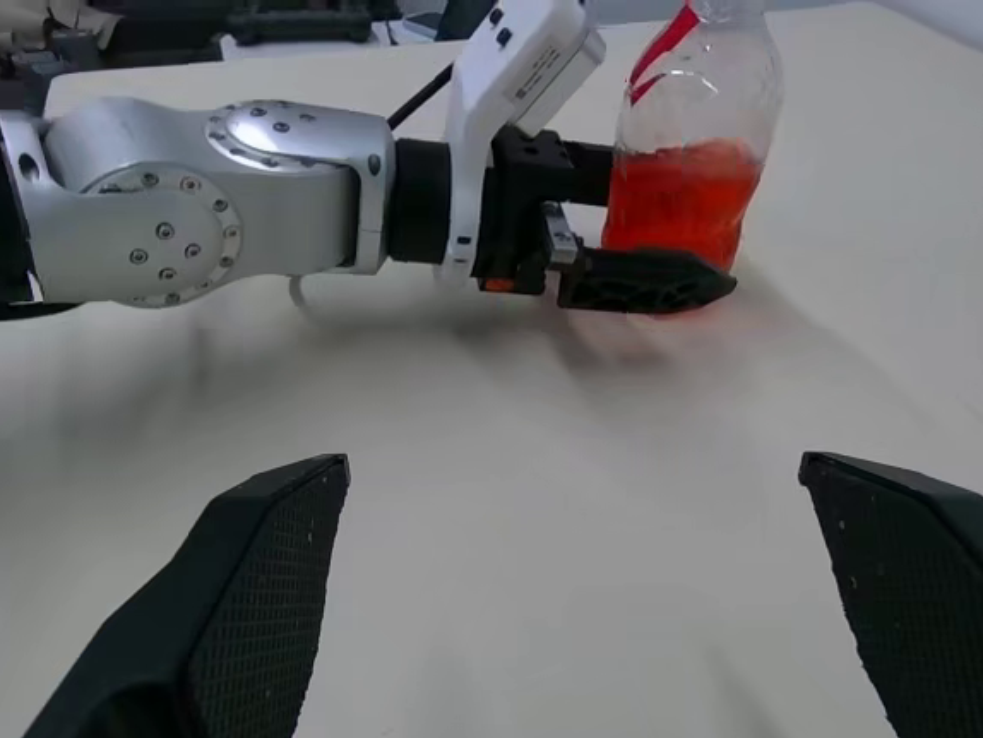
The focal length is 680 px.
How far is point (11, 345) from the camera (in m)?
0.306
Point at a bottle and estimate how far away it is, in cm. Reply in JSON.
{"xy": [706, 84], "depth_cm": 25.1}
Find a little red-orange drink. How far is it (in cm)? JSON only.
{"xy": [675, 197], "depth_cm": 27.6}
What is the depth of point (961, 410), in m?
0.292
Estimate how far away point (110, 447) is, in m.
0.271
